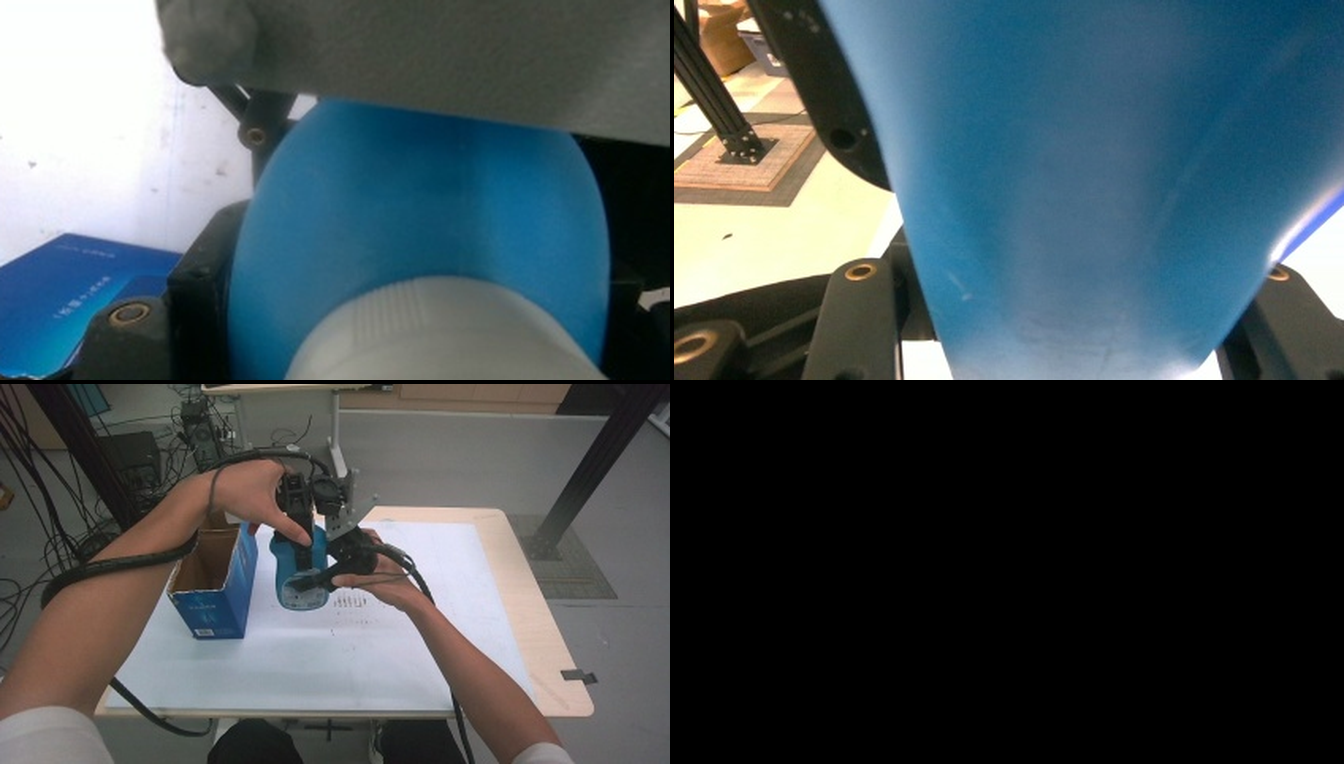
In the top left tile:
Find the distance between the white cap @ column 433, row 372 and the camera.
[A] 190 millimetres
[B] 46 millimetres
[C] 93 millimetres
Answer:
[B]
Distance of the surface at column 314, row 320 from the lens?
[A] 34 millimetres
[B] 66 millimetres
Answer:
[B]
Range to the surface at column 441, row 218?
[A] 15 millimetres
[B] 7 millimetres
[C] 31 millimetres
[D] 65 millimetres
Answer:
[D]
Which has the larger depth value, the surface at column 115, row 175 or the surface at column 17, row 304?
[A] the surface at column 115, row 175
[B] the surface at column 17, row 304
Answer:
[A]
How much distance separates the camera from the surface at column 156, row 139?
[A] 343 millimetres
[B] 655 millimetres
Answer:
[A]
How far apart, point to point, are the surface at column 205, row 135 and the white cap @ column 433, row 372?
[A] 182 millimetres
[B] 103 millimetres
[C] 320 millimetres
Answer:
[C]
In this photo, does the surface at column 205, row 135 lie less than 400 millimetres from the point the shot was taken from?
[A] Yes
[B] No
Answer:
[A]
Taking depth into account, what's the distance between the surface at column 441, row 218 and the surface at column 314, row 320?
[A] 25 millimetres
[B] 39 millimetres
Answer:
[A]
